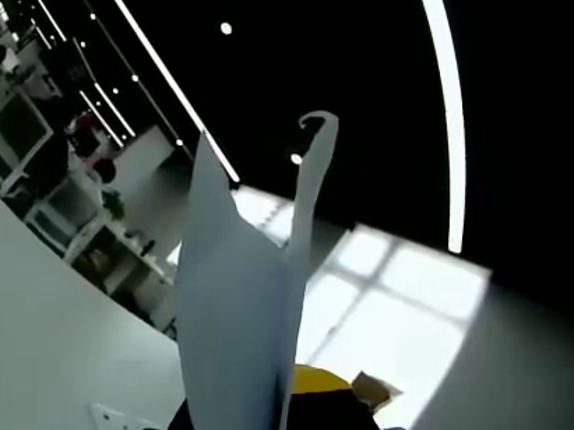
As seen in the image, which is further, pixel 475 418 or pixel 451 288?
pixel 451 288

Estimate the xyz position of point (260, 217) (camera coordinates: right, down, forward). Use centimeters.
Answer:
(-38.5, 3.0, 429.1)

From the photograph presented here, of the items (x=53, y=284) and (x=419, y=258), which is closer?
(x=53, y=284)

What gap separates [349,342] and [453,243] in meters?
1.295

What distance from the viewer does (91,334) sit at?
0.475 m

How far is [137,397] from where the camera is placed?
41.1 centimetres

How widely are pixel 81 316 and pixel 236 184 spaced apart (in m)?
4.734

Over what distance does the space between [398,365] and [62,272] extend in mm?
2502

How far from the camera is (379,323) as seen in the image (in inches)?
100.05

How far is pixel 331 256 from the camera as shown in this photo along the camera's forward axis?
3309 mm

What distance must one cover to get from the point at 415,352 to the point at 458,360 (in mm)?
416

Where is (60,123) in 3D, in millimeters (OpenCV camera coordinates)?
(-1517, -643, 1489)

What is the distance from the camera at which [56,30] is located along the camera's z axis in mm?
3751

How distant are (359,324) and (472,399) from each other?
4.360ft

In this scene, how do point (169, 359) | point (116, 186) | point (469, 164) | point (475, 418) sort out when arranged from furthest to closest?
point (116, 186) > point (469, 164) > point (475, 418) > point (169, 359)

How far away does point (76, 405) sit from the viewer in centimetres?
24.7

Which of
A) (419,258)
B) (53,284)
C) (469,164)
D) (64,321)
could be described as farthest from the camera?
(419,258)

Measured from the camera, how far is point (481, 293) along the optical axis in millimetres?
2299

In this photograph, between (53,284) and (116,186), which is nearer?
(53,284)

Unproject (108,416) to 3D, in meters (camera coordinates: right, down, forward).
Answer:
(-0.249, 0.287, 0.286)

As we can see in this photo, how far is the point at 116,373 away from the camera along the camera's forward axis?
428 millimetres

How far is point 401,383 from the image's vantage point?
2051 mm

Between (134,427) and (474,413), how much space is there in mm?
2498
